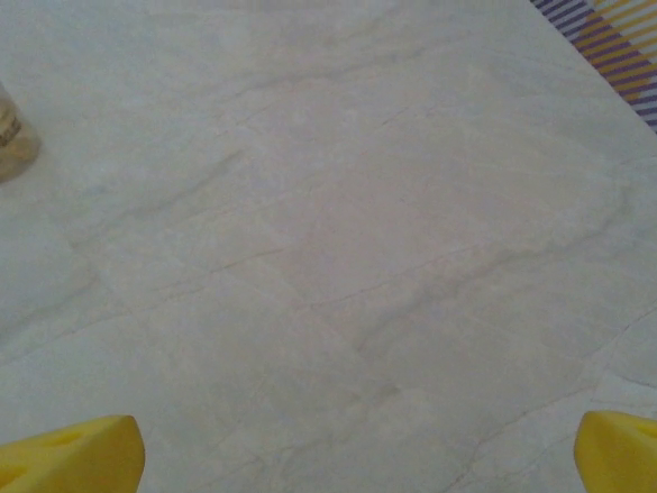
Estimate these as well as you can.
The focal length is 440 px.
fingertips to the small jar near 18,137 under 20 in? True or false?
True
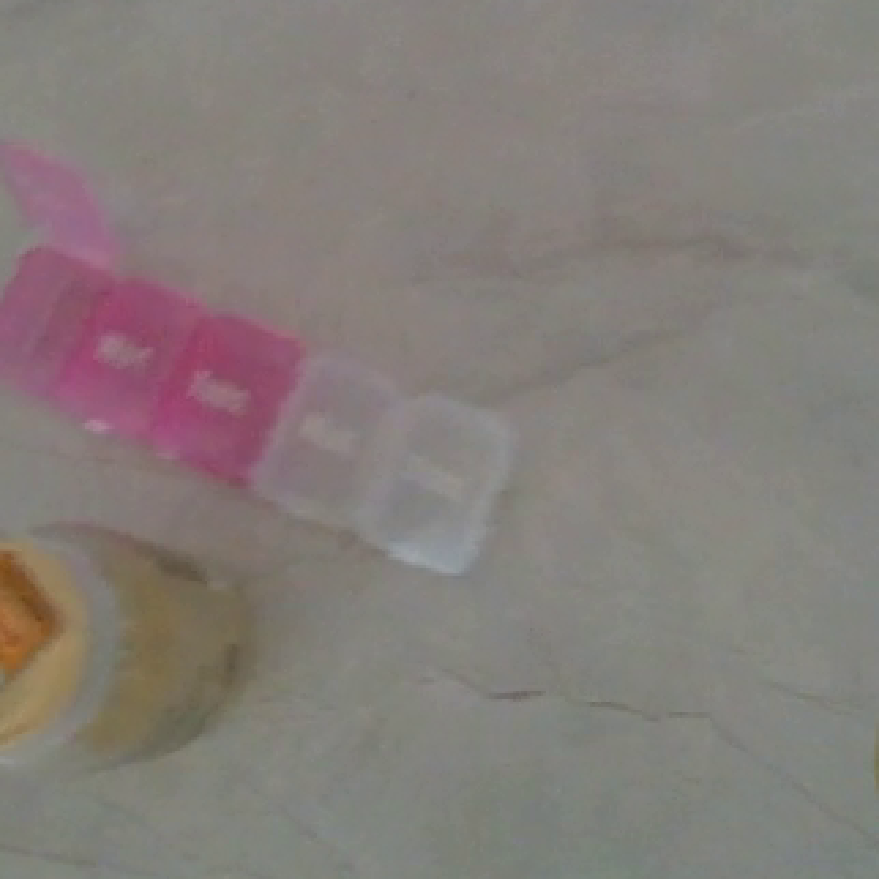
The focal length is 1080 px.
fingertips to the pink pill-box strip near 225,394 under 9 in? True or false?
True
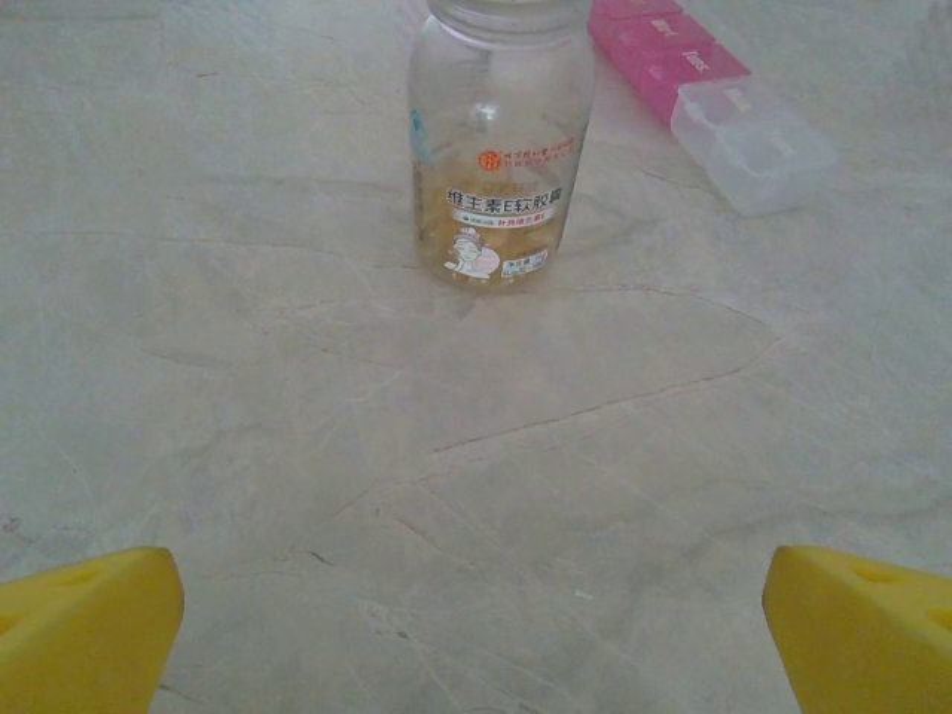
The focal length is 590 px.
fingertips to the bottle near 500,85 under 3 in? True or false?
False
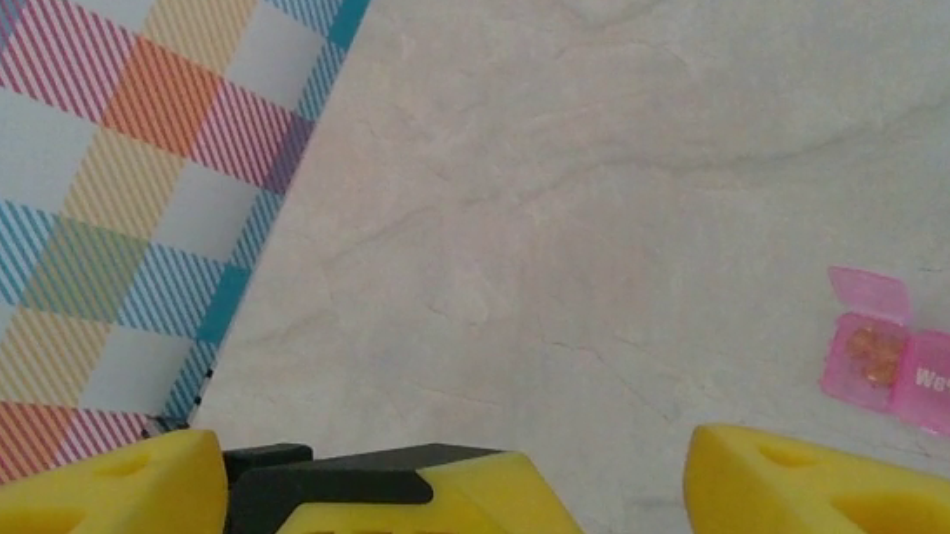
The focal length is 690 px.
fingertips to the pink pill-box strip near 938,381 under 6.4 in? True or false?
False
